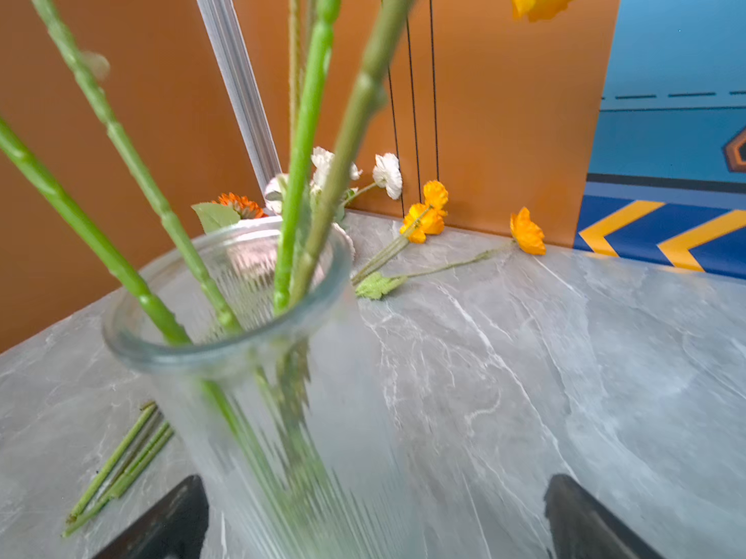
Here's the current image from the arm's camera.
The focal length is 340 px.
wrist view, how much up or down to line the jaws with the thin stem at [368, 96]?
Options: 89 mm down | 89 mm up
89 mm up
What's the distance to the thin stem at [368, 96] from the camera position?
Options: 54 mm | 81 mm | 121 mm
54 mm
